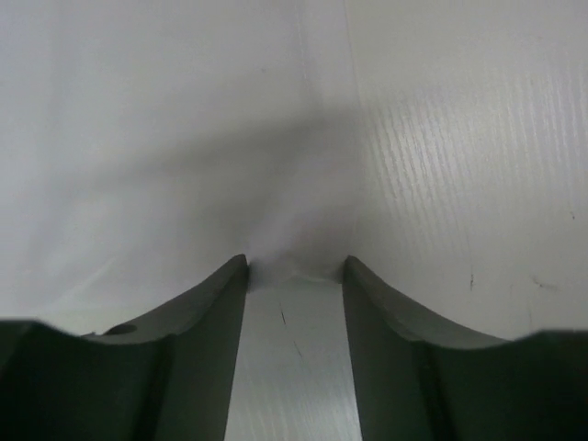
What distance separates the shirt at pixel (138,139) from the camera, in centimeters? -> around 15.9 cm
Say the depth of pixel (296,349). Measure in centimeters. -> around 16.4 cm
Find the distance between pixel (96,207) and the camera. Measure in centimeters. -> around 16.6 cm
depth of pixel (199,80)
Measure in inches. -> around 5.9 in
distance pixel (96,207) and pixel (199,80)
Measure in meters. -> around 0.076 m
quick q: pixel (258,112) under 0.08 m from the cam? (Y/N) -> N
